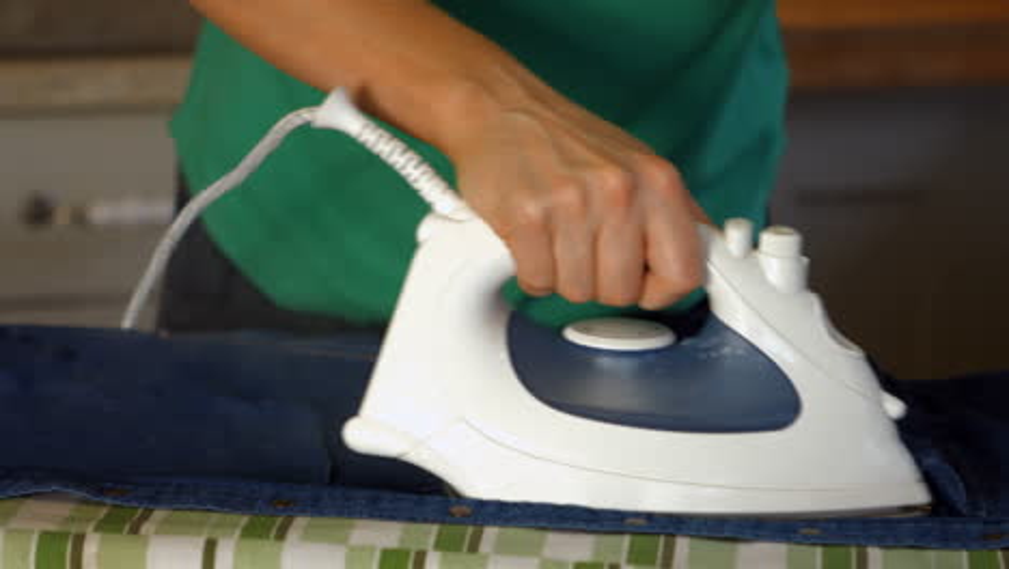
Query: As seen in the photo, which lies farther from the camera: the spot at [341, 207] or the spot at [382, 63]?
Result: The spot at [341, 207]
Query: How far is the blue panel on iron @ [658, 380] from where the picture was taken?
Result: About 37.3 in
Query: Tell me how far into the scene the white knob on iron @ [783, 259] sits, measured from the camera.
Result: About 36.1 in
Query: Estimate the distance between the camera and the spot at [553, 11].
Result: About 42.2 in
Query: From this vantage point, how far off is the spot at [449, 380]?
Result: About 36.0 in
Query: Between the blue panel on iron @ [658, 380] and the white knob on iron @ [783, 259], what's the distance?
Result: About 3.3 in
